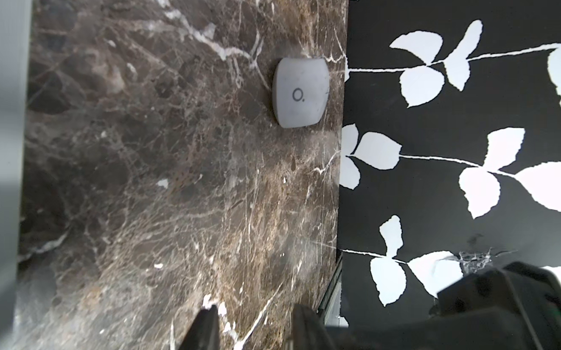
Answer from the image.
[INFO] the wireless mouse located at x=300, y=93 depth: 26 cm.
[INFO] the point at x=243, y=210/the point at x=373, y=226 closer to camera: The point at x=243, y=210.
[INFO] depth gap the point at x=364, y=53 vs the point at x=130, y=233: 50 cm.
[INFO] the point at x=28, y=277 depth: 9 cm.
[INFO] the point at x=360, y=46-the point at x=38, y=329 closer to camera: The point at x=38, y=329.
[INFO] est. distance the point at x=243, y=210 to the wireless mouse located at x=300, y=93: 11 cm.
